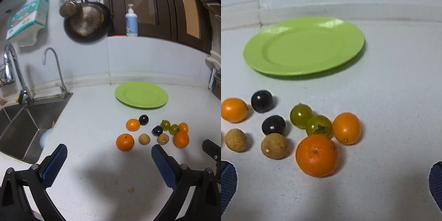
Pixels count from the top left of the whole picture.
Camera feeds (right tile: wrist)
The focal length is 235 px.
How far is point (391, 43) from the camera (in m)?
0.427
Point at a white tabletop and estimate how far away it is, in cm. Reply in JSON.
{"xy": [424, 105], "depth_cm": 29.0}
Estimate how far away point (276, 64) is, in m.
0.377
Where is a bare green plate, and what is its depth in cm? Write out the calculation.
Position in the image: (304, 46)
Opposite edges: (243, 53), (365, 40)
Size in pixels = sqrt((365 - 243)^2 + (53 - 40)^2) = 123 px
Actual size: about 21.7 cm
Depth = focal length * actual size / size in pixels = 235 * 21.7 / 123 = 41.5 cm
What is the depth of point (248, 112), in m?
0.297
